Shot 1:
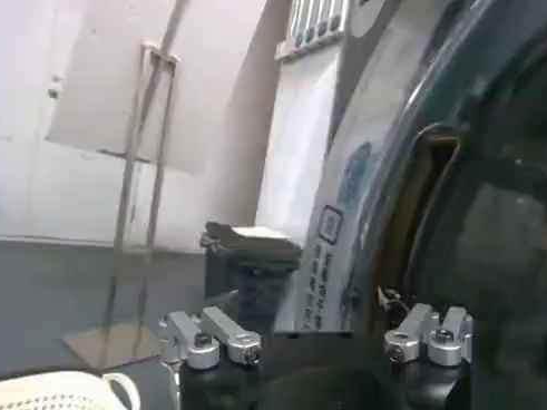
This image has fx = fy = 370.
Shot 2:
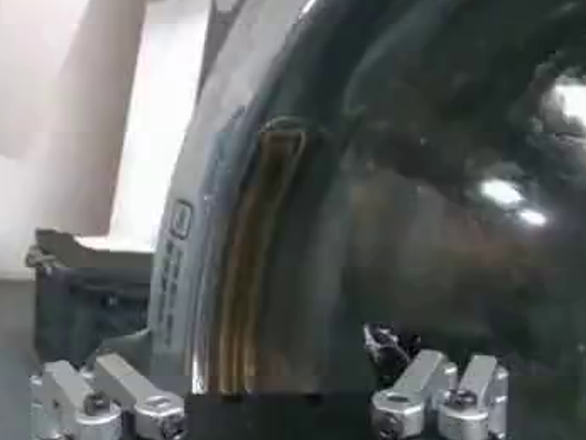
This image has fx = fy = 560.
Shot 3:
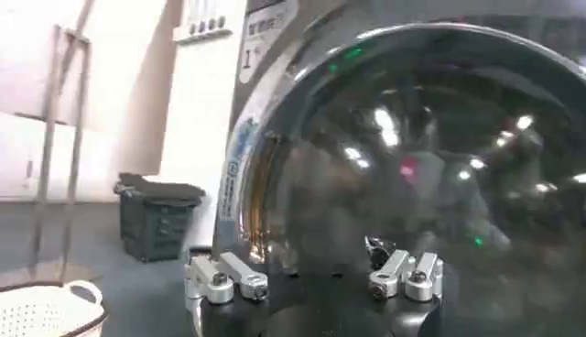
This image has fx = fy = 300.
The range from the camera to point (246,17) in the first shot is 145 cm.
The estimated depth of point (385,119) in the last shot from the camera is 42 cm.
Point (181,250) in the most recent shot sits 162 cm from the camera.
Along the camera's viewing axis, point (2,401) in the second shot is 135 cm out.
